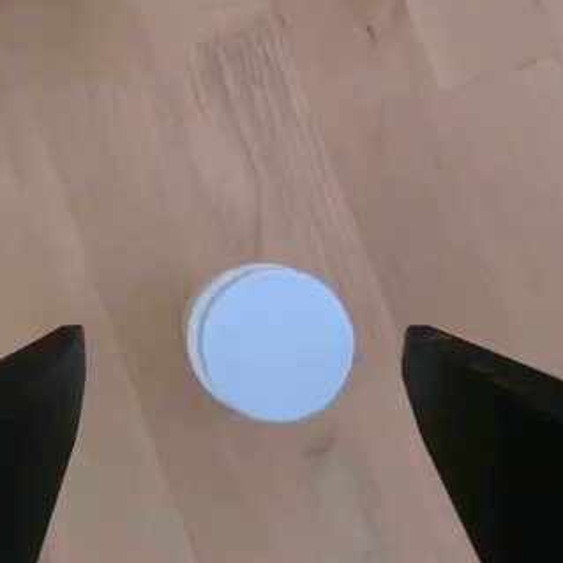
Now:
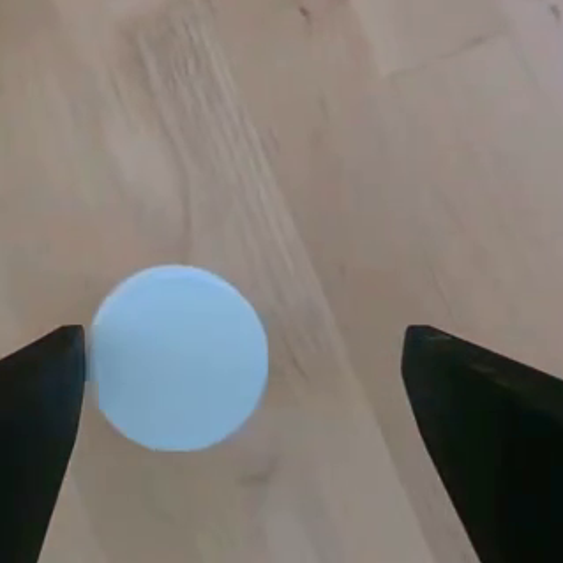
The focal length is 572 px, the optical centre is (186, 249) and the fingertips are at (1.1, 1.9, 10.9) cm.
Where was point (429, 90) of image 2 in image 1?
[482, 105]
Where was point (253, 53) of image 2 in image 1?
[322, 68]
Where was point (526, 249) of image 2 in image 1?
out of view
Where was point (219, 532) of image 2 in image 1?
[283, 500]
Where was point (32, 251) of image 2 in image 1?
[119, 243]
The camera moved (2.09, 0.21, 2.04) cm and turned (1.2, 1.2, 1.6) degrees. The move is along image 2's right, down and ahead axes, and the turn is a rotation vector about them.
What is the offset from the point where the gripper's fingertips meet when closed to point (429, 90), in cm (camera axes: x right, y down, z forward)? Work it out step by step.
In image 1: (482, 105)
Lens distortion: small
Without the rotation = (482, 105) rotated by (-1.2, -1.2, -1.6) degrees = (462, 111)
Disparity in x = 462 - 429 = 33 px
Pixels from centre = 462 - 186 = 276 px
Depth = (focal length · move right - pixels from centre · move ahead) / disparity = (572 · 2.09 - 276 · 2.04) / 33 = (1195.48 - 563.04) / 33 = 632.44 / 33 = 19.2 cm
Right of the camera = (x - centre x) · depth / focal length = (429 - 186) · 19.2 / 572 = 8.2 cm
Down from the camera = (y - centre y) · depth / focal length = (90 - 249) · 19.2 / 572 = -5.3 cm
From the fingertips = (right, down, depth) - fingertips = (8.2, -5.3, 19.2) - (1.1, 1.9, 10.9) = (7.1, -7.2, 8.3) cm
Between the fingers? no
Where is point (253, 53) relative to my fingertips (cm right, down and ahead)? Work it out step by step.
In image 1: (322, 68)
Lens distortion: small
Without the rotation = (322, 68) rotated by (-1.2, -1.2, -1.6) degrees = (304, 78)
Disparity in x = 304 - 253 = 51 px
Pixels from centre = 304 - 186 = 118 px
Depth = (focal length · move right - pixels from centre · move ahead) / disparity = (572 · 2.09 - 118 · 2.04) / 51 = (1195.48 - 240.72) / 51 = 954.76 / 51 = 18.7 cm
Right of the camera = (x - centre x) · depth / focal length = (253 - 186) · 18.7 / 572 = 2.2 cm
Down from the camera = (y - centre y) · depth / focal length = (53 - 249) · 18.7 / 572 = -6.4 cm
From the fingertips = (right, down, depth) - fingertips = (2.2, -6.4, 18.7) - (1.1, 1.9, 10.9) = (1.1, -8.3, 7.8) cm
Between the fingers? no
